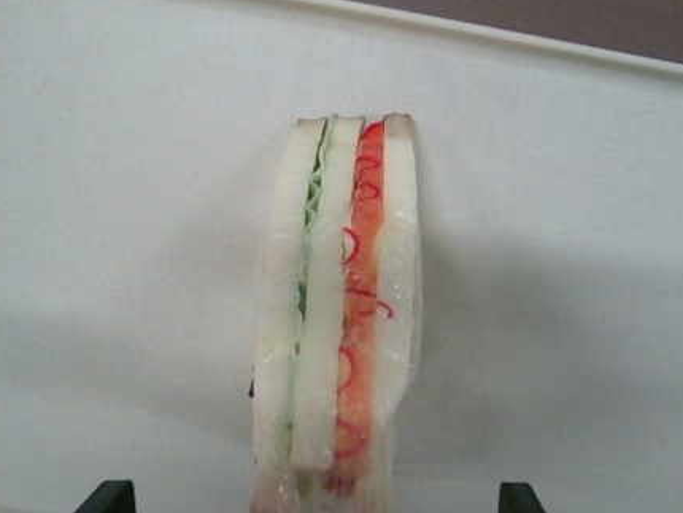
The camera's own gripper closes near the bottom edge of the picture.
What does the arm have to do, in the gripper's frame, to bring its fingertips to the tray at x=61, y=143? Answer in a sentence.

4.4 inches left, 3.9 inches up and 4.1 inches forward to get there.

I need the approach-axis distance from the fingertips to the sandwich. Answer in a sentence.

It's 1.0 inches.

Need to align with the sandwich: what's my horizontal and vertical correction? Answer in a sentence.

Correction is 0.1 inches right and 1.6 inches up.

